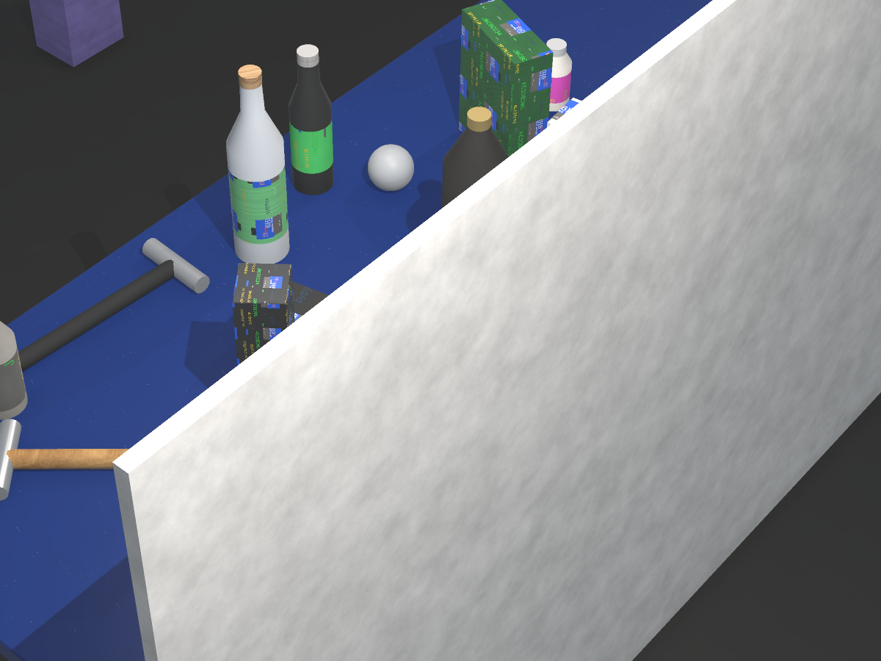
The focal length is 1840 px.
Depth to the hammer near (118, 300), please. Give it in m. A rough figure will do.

2.4 m

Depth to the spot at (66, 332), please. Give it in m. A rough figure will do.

2.4 m

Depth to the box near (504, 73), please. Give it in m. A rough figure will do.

2.6 m

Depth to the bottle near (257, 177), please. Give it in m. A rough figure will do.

2.4 m

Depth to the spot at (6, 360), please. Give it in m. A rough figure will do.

2.3 m

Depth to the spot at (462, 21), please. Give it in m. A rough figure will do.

2.6 m

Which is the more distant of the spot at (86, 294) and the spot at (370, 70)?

the spot at (370, 70)

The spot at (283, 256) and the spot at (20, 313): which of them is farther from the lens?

the spot at (20, 313)

